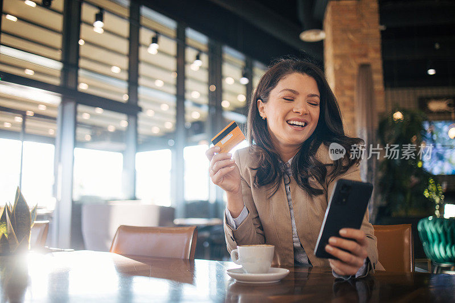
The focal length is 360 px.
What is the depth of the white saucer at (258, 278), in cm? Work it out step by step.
Endpoints: (226, 273), (289, 272)
True span ≈ 15.1 cm
Span in pixels = √((289 - 226)² + (273 - 272)²) = 63 px
Depth = focal length · true span / span in pixels = 360 · 15.1 / 63 = 86.3 cm
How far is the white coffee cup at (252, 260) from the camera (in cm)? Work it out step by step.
Endpoints: (230, 256), (274, 254)
True span ≈ 11.1 cm
Span in pixels = √((274 - 230)² + (256 - 254)²) = 44 px
Depth = focal length · true span / span in pixels = 360 · 11.1 / 44 = 90.8 cm
